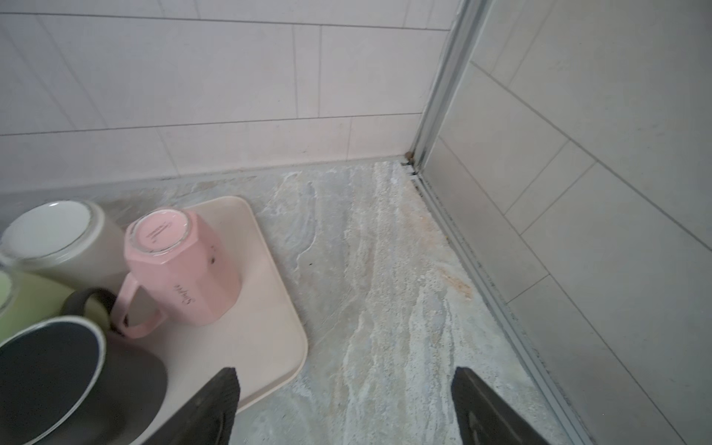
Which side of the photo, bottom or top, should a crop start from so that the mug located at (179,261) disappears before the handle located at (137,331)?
Top.
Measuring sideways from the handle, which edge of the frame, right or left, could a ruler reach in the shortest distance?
Left.
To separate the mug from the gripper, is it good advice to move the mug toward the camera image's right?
No.
